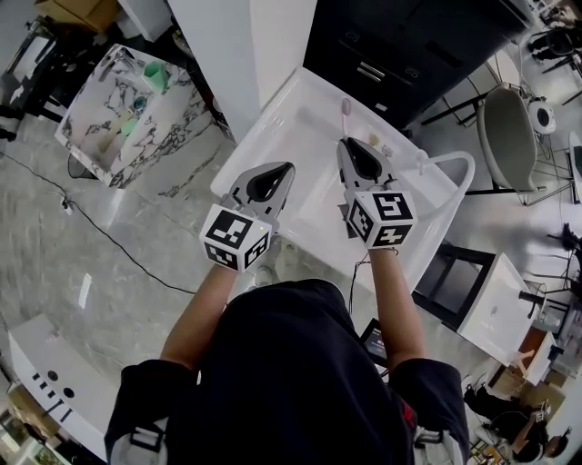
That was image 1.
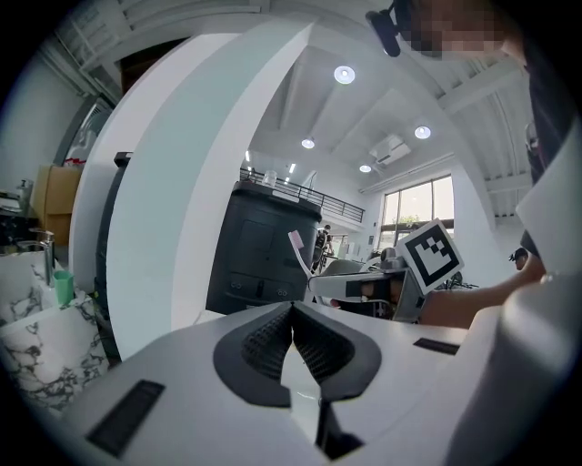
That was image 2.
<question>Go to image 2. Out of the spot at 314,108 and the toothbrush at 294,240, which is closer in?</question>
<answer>the toothbrush at 294,240</answer>
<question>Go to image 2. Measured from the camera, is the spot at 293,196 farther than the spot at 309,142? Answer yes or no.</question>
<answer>no</answer>
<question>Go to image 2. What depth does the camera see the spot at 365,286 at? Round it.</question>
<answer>about 14 cm</answer>
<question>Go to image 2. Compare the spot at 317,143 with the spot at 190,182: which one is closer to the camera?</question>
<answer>the spot at 190,182</answer>
